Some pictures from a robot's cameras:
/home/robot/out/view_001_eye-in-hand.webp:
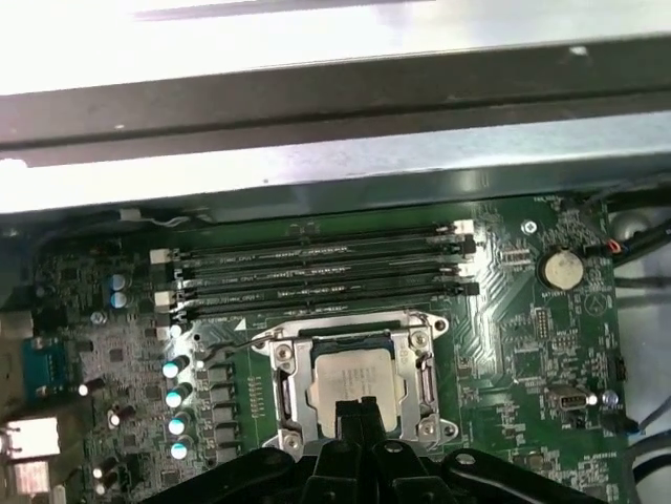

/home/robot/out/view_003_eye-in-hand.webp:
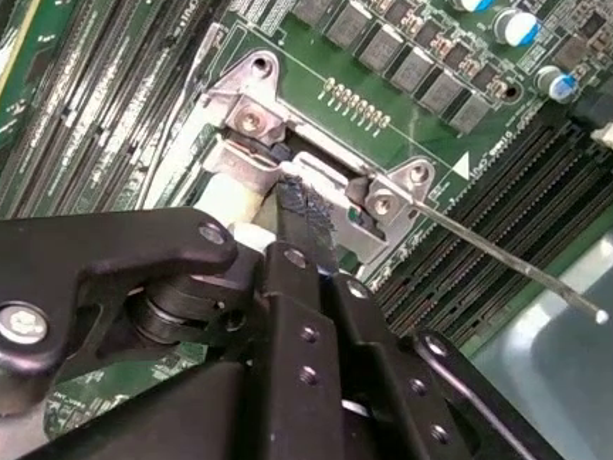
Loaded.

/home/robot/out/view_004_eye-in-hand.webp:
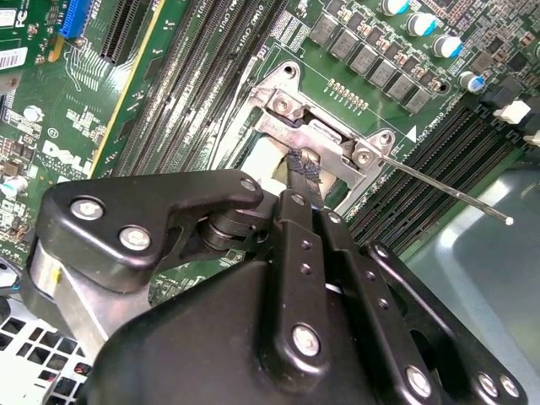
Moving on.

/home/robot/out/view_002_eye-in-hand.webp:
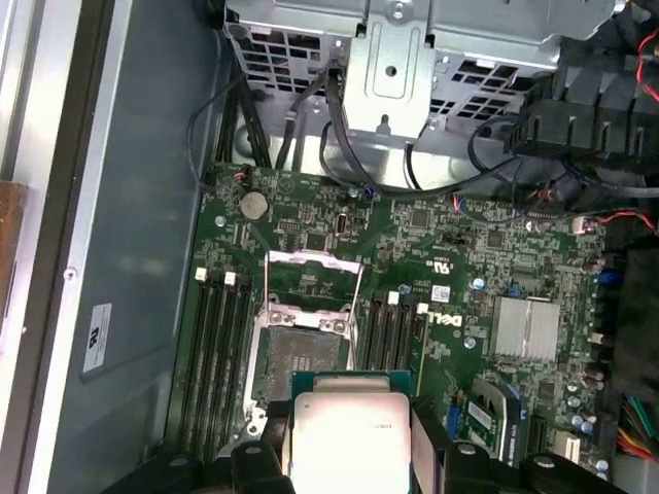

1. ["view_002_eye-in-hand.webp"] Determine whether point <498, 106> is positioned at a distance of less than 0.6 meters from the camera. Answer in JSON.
{"answer": true}
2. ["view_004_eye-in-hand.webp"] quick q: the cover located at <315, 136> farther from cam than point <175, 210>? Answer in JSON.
{"answer": true}
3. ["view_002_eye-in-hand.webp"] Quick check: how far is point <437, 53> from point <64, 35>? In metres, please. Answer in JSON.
{"answer_m": 0.300}
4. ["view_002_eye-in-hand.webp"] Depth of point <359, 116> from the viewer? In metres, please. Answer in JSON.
{"answer_m": 0.225}
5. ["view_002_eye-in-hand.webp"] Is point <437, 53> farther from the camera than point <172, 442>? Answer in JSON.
{"answer": false}
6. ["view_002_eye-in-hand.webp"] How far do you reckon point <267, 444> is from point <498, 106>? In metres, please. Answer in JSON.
{"answer_m": 0.274}
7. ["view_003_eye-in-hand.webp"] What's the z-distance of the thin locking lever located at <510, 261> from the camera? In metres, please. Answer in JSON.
{"answer_m": 0.129}
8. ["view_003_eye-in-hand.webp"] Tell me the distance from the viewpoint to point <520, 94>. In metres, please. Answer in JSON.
{"answer_m": 0.164}
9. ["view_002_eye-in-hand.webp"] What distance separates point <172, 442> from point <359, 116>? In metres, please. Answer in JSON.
{"answer_m": 0.256}
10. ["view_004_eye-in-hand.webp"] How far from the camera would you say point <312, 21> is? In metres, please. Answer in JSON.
{"answer_m": 0.137}
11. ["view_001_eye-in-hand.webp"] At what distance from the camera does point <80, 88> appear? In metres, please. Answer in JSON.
{"answer_m": 0.065}
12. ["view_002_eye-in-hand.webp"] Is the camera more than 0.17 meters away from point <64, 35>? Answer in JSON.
{"answer": true}
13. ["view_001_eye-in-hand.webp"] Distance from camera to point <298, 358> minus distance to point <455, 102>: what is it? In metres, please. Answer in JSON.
{"answer_m": 0.141}
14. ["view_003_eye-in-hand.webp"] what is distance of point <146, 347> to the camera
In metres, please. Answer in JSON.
{"answer_m": 0.105}
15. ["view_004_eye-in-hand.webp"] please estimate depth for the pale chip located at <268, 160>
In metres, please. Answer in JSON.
{"answer_m": 0.160}
